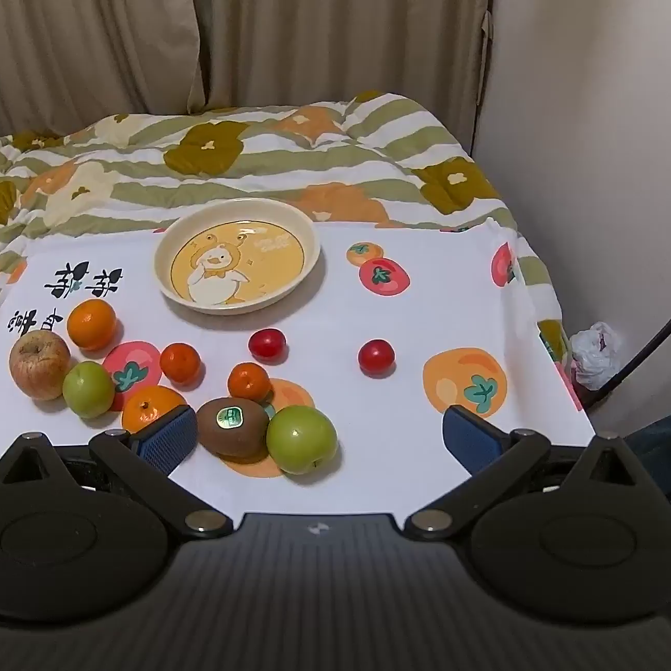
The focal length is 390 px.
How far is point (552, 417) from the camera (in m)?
0.273
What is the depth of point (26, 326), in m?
0.394
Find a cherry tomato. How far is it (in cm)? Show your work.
Position in the image: (376, 357)
Edge pixels: (358, 357), (394, 357)
Size in the image = 394 - 358 = 36 px
Actual size ~ 3.3 cm
Distance from the camera = focal length * actual size / size in the image = 390 * 3.3 / 36 = 35.8 cm
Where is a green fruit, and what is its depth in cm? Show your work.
Position in the image: (301, 438)
Edge pixels: (271, 455), (329, 420)
Size in the image = sqrt((329 - 271)**2 + (455 - 420)**2) = 68 px
Actual size ~ 5.2 cm
Distance from the camera = focal length * actual size / size in the image = 390 * 5.2 / 68 = 29.8 cm
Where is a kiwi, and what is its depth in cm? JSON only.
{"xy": [232, 427], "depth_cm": 28.5}
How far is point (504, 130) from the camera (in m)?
1.096
